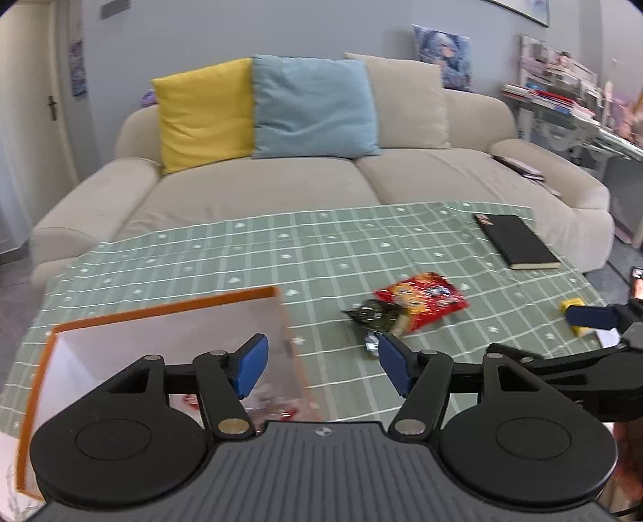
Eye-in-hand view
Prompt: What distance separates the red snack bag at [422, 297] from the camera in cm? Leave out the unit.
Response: 41.6

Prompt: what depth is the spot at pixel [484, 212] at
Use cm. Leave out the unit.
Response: 68.7

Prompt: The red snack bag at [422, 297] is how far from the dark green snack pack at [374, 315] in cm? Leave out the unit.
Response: 8.0

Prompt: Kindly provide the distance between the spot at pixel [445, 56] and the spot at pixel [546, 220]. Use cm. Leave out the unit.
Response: 94.4

